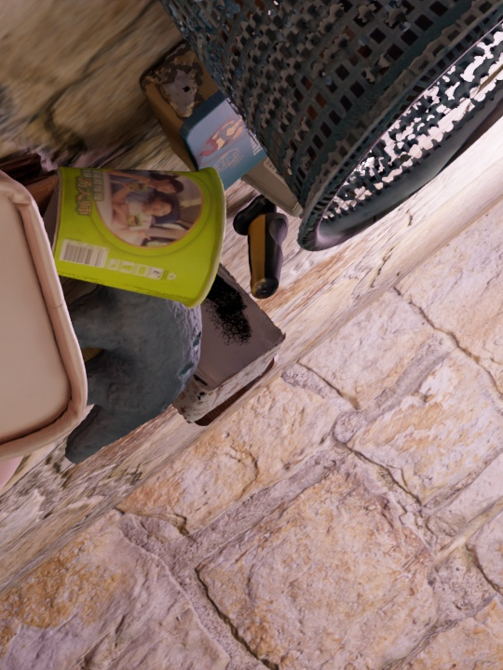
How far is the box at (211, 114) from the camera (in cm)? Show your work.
Edge pixels: (156, 62), (239, 180)
Actual size across the line of sight: about 11.7 cm
Size in the image = sqrt((239 - 156)^2 + (180 - 62)^2) = 144 px
Focal length: about 850 px
Depth = focal length * actual size / size in the image = 850 * 11.7 / 144 = 69.1 cm
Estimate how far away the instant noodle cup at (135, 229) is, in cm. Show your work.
Edge pixels: (45, 221), (225, 221)
Actual size across the line of sight: about 13.8 cm
Size in the image = 225 - 45 = 180 px
Depth = focal length * actual size / size in the image = 850 * 13.8 / 180 = 65.2 cm
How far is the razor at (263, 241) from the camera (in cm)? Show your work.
Edge pixels: (253, 199), (277, 288)
Actual size across the line of sight: about 10.9 cm
Size in the image = sqrt((277 - 253)^2 + (288 - 199)^2) = 92 px
Depth = focal length * actual size / size in the image = 850 * 10.9 / 92 = 100.7 cm
